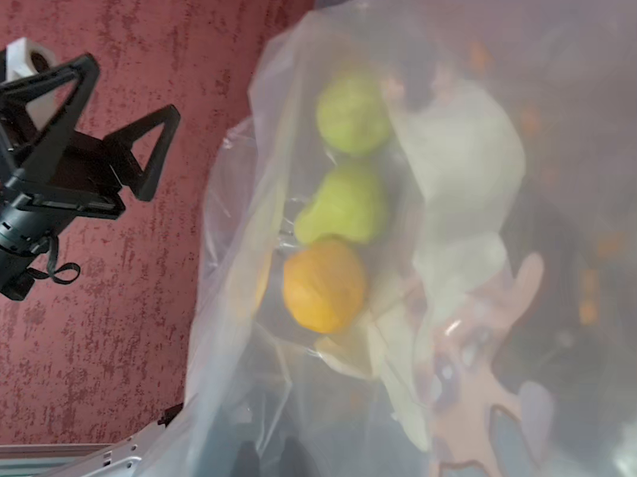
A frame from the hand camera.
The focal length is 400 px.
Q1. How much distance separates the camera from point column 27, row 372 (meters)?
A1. That's 0.638 m.

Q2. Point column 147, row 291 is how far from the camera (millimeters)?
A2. 698 mm, roughly.

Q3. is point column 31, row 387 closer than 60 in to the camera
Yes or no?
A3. yes

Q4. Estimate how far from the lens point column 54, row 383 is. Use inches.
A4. It's 26.2 in away.

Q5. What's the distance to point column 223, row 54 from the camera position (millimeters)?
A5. Its depth is about 655 mm.

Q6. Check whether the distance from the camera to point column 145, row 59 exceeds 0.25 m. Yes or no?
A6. yes

